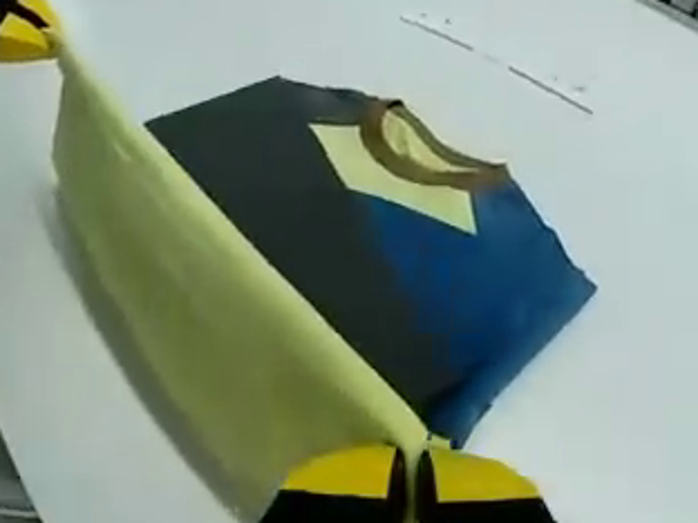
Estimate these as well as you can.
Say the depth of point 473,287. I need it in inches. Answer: Maybe 11.2 inches.
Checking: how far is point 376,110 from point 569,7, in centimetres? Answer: Around 51.4 centimetres.
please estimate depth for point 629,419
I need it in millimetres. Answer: Roughly 231 millimetres from the viewpoint.
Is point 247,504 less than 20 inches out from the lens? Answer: Yes.
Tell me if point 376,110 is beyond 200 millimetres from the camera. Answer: Yes.
